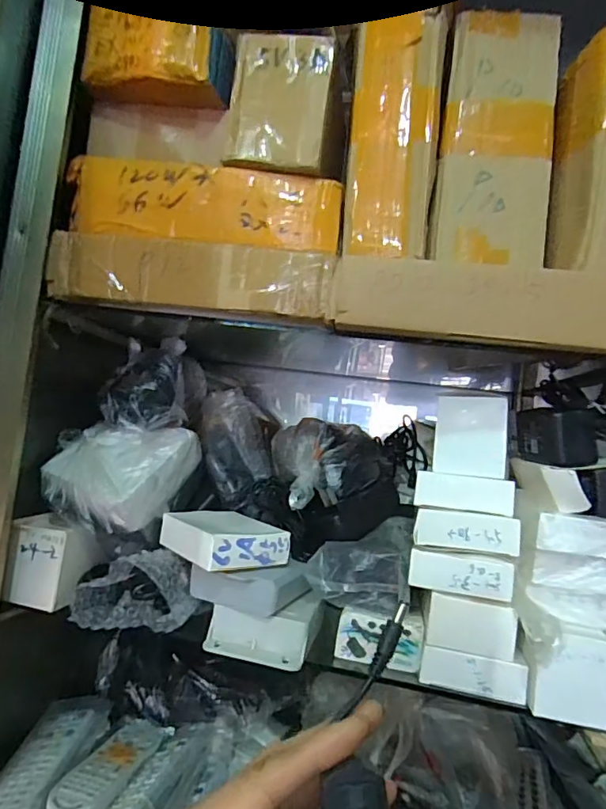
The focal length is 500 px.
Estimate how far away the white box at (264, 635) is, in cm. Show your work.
Edges: (206, 632), (319, 631)
Physical size ≈ 9.6 cm
Size in the image = √((319 - 206)² + (632 - 631)²) = 113 px
Depth = focal length × physical size / size in the image = 500 × 9.6 / 113 = 42.5 cm
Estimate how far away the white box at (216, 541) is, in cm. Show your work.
Edges: (159, 541), (290, 541)
Physical size ≈ 11.8 cm
Size in the image = 290 - 159 = 131 px
Depth = focal length × physical size / size in the image = 500 × 11.8 / 131 = 45.0 cm
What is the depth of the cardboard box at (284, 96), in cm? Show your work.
Edges: (281, 33), (281, 173)
Physical size ≈ 11.6 cm
Size in the image = 173 - 33 = 140 px
Depth = focal length × physical size / size in the image = 500 × 11.6 / 140 = 41.4 cm
